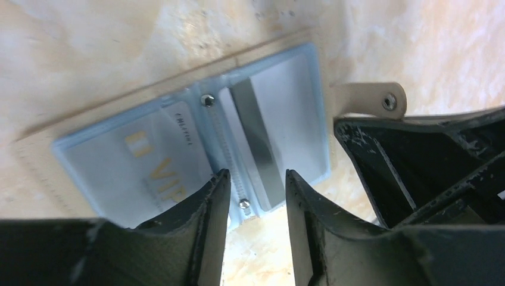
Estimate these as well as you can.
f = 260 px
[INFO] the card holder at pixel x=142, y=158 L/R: left
